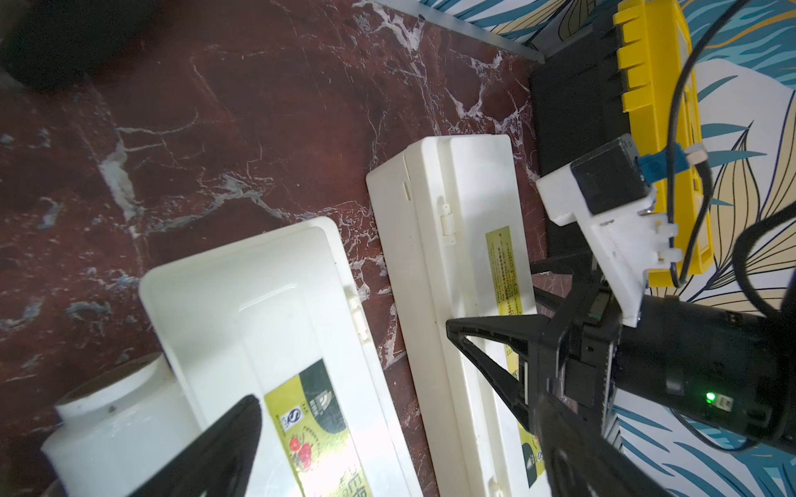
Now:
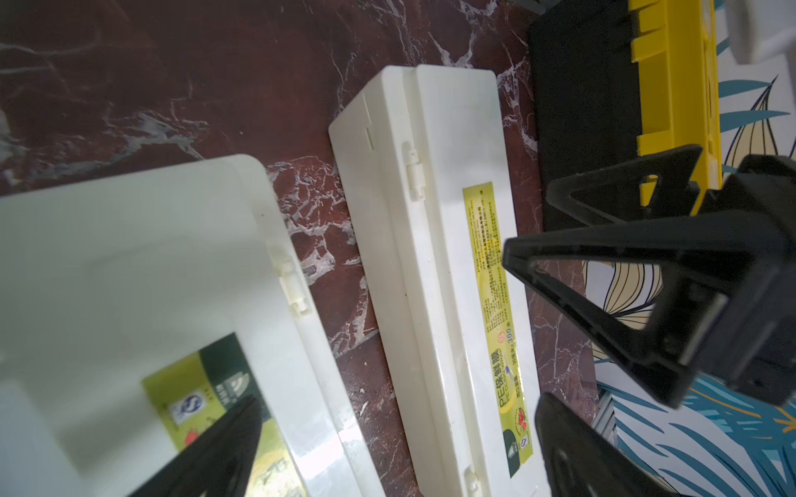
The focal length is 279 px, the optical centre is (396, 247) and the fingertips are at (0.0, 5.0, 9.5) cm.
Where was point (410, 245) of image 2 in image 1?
[442, 281]
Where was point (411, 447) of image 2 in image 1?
[434, 462]
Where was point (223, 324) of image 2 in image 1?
[315, 352]
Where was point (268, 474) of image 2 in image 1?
[344, 475]
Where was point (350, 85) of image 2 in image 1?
[382, 138]
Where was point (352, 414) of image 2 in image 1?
[399, 426]
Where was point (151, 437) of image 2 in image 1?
[270, 441]
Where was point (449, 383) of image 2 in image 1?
[474, 402]
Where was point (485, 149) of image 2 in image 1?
[503, 199]
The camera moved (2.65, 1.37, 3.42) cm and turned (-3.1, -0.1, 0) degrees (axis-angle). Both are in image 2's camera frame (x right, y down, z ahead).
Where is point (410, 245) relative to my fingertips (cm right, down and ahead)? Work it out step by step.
Same point in image 1: (442, 281)
Lens distortion: small
Without the rotation = (442, 281) rotated by (3.1, 0.1, 0) degrees = (442, 266)
Parallax in x = 442 - 410 = 32 px
Pixels from centre = 442 - 396 = 46 px
Depth = (focal length * move right - pixels from centre * move ahead) / parallax = (279 * 2.65 - 46 * 3.42) / 32 = (739.35 - 157.32) / 32 = 582.03 / 32 = 18.2 cm
Right of the camera = (x - centre x) * depth / focal length = (410 - 396) * 18.2 / 279 = 0.9 cm
Down from the camera = (y - centre y) * depth / focal length = (245 - 247) * 18.2 / 279 = -0.1 cm
Offset = (right, down, depth) - fingertips = (0.9, -0.1, 18.2) - (0.0, 5.0, 9.5) = (0.9, -5.1, 8.7) cm
Would closing now pinch that exact spot? no
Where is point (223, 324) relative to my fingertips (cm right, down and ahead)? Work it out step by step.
Same point in image 1: (315, 352)
Lens distortion: small
Without the rotation = (315, 352) rotated by (3.1, 0.1, 0) degrees = (317, 335)
Parallax in x = 317 - 223 = 94 px
Pixels from centre = 317 - 396 = -79 px
Depth = (focal length * move right - pixels from centre * move ahead) / parallax = (279 * 2.65 - (-79) * 3.42) / 94 = (739.35 - (-270.18)) / 94 = 1009.53 / 94 = 10.7 cm
Right of the camera ≈ -6.7 cm
Down from the camera ≈ 2.8 cm
Offset = (right, down, depth) - fingertips = (-6.7, 2.8, 10.7) - (0.0, 5.0, 9.5) = (-6.7, -2.2, 1.2) cm
Would closing now pinch that exact spot? no
